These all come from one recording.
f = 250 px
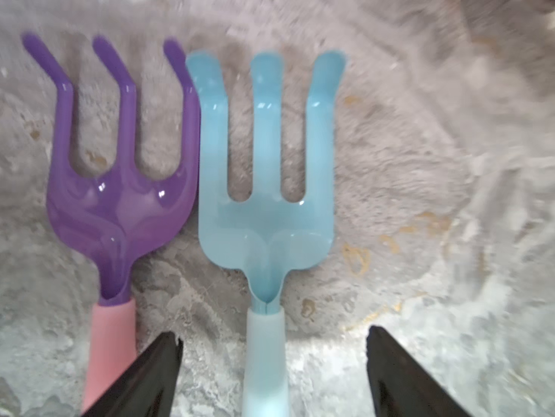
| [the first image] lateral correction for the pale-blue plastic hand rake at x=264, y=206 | Left 0.4 cm. |
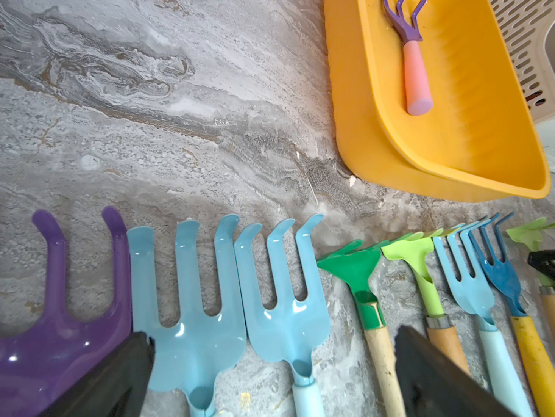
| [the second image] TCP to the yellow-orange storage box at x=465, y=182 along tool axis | 12.8 cm. |
